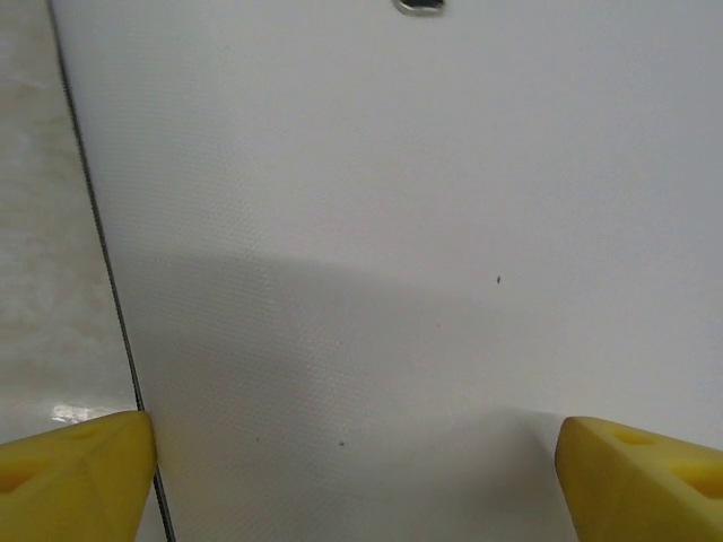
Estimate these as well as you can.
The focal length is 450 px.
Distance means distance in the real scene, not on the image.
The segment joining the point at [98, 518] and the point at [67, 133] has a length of 303 mm.
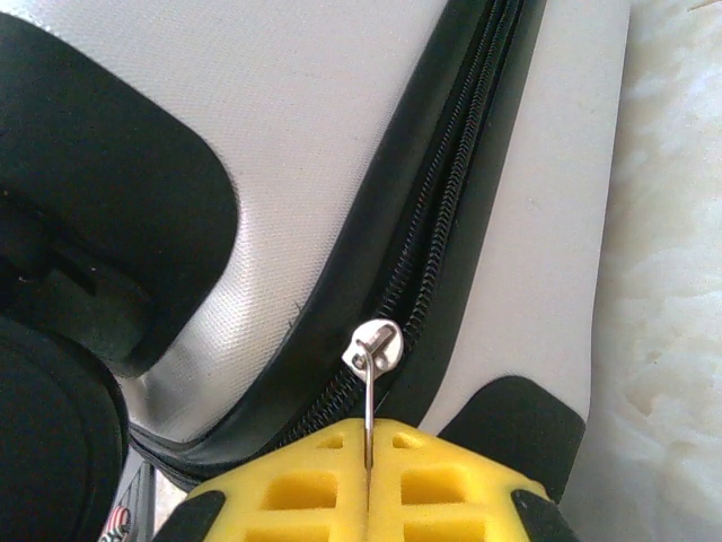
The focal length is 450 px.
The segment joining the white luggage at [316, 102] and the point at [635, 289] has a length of 159 mm.
